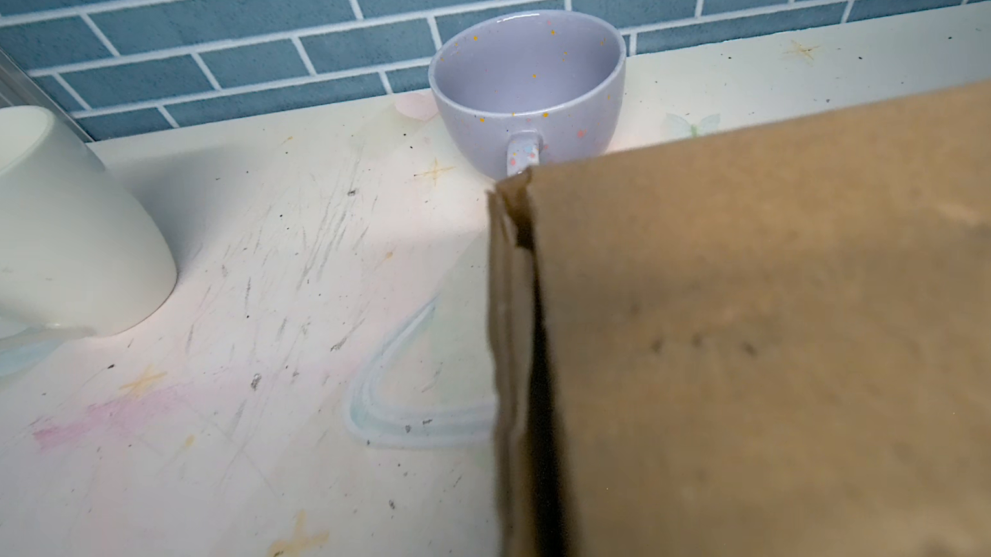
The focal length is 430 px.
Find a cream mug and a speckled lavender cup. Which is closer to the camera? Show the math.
Cream mug: at (67, 264), depth: about 21.6 cm
Speckled lavender cup: at (527, 78), depth: about 32.1 cm
Compare the depths: 21.6 < 32.1
Answer: cream mug
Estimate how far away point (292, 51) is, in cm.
40.7
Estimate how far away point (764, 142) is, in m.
0.06
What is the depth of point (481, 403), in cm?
20.9
